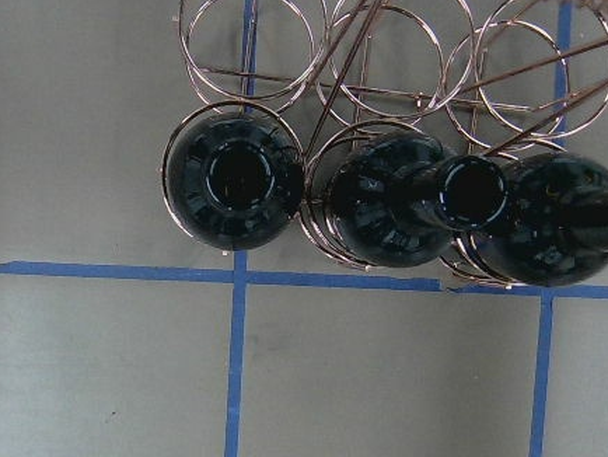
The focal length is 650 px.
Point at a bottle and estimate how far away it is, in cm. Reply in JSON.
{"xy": [568, 219], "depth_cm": 30.4}
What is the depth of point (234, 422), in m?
0.504
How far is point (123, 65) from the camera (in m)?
0.486
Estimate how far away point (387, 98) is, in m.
0.490
